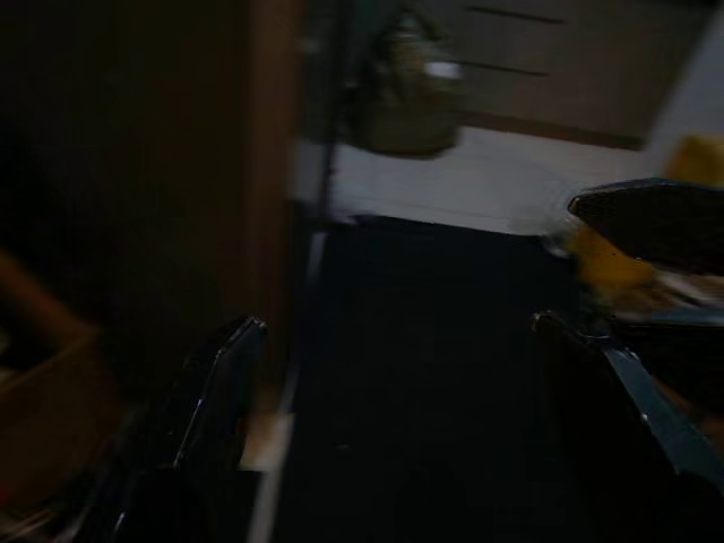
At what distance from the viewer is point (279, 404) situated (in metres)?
0.933

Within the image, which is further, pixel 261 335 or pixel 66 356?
pixel 66 356

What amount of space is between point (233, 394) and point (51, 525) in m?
0.528

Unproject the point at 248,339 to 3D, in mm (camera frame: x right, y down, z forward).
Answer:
(-26, 15, 98)

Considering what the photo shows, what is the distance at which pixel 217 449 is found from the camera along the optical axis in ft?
0.249

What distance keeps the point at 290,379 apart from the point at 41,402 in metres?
0.623

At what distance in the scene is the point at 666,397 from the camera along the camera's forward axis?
0.073m

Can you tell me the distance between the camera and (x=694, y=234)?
0.148 metres

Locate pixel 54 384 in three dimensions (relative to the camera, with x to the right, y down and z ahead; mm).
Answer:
(-268, 99, 389)

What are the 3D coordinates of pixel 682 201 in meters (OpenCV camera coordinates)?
(0.101, -0.021, 0.146)

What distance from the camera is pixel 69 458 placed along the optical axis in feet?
1.476

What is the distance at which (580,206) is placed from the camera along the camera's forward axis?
16.5 cm

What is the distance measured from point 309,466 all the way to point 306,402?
136 mm

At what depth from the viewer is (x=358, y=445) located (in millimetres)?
898

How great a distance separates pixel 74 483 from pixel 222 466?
0.529m

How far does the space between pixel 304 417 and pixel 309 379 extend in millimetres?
91

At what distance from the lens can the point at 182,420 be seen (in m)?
0.071

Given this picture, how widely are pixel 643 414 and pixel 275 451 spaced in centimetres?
88.7

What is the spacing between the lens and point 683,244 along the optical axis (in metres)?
0.151
